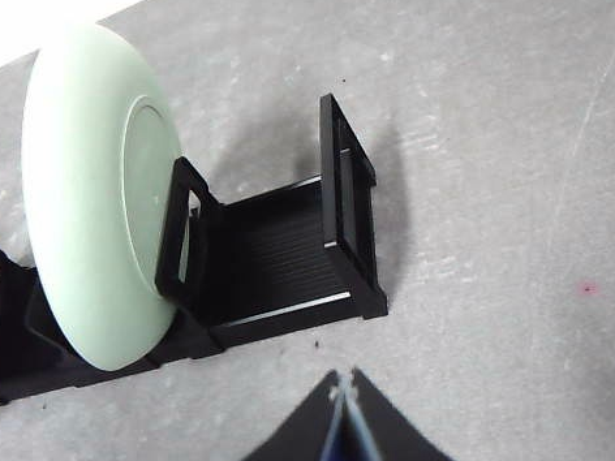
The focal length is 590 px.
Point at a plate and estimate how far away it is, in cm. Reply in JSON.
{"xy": [102, 146], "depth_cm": 27.5}
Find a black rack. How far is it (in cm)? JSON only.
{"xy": [280, 259], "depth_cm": 40.6}
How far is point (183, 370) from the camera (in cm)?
39.6
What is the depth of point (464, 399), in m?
0.309
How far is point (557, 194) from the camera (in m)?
0.350
